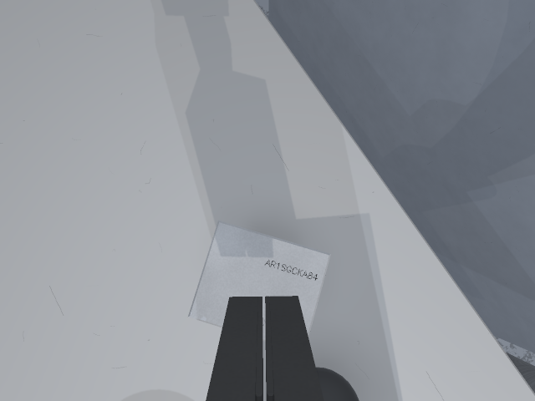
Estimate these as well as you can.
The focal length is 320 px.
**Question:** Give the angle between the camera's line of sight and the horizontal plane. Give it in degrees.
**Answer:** Roughly 83 degrees

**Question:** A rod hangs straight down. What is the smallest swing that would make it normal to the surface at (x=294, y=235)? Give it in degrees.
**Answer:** Roughly 0 degrees

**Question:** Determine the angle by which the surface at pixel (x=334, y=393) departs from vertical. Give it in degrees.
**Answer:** Roughly 39 degrees

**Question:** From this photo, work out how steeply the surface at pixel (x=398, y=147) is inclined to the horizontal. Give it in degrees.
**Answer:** Roughly 90 degrees

